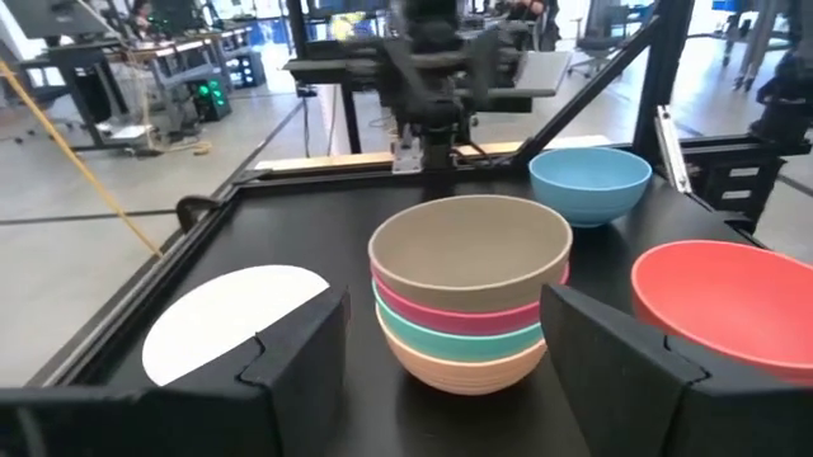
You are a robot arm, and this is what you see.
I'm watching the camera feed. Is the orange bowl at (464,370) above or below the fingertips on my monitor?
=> below
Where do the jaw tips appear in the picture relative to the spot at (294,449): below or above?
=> above
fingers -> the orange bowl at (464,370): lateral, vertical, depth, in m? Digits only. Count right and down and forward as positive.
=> 0.025, 0.123, 0.128
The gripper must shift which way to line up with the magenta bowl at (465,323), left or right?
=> right
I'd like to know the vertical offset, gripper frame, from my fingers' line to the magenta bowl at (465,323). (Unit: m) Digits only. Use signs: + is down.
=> 0.085
